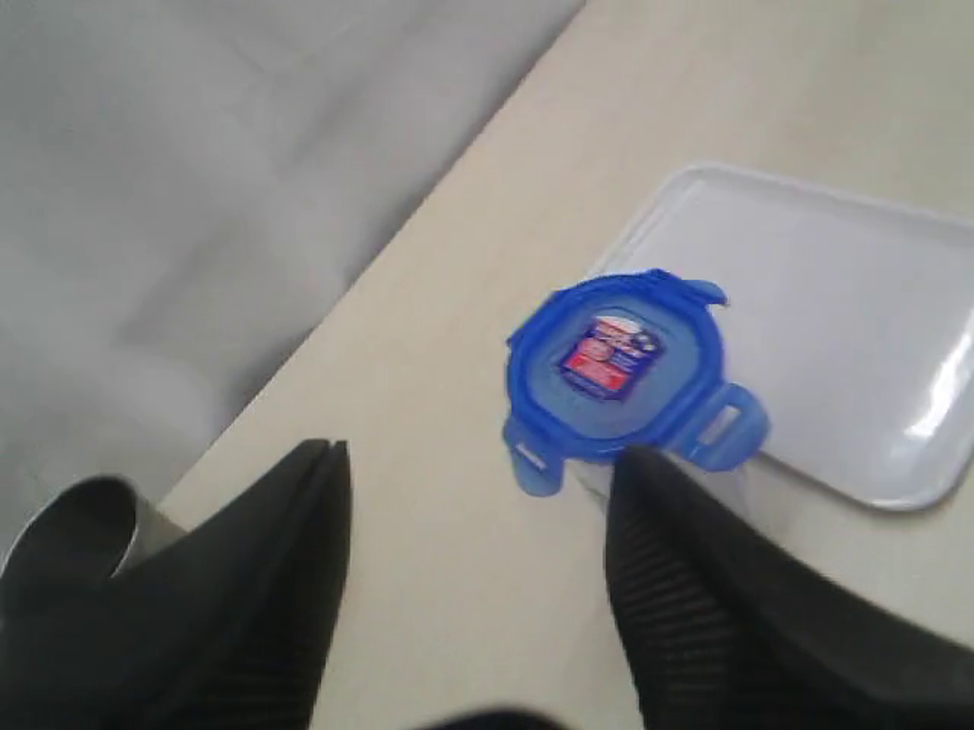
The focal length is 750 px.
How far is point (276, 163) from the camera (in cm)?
61.2
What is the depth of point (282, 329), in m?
0.660
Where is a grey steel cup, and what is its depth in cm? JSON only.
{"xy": [96, 531], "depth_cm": 44.2}
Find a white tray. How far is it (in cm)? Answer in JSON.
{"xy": [846, 323], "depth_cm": 45.7}
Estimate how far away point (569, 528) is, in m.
0.453
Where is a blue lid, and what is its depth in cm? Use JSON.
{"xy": [617, 361], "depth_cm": 29.4}
